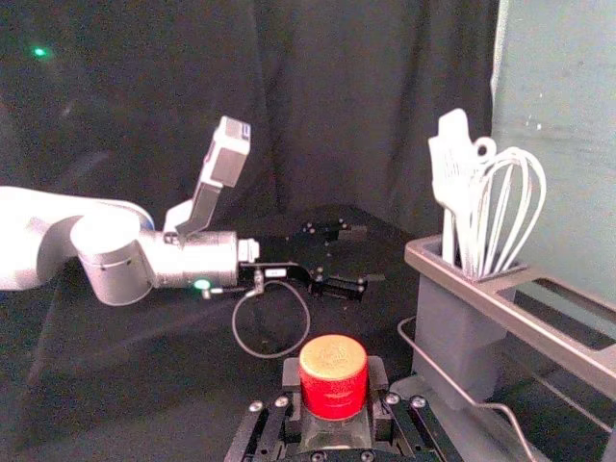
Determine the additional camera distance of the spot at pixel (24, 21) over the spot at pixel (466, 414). 10.7 in.
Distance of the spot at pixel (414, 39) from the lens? 30.5 in.
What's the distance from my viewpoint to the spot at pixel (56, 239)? 14.4 in.
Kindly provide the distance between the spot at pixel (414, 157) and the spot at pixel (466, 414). 25.5 in.
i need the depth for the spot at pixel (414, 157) 34.4 in.
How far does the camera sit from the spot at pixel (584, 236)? 28.1 in.
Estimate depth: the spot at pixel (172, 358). 17.0 in.
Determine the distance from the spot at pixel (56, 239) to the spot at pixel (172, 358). 7.0 in.
